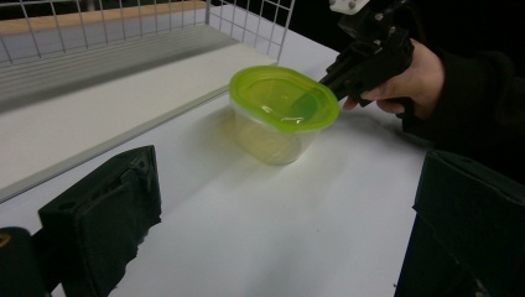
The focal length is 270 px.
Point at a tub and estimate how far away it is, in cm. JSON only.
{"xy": [281, 110], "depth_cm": 28.1}
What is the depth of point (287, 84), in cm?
28.1
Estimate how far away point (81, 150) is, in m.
0.216
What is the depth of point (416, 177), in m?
0.304
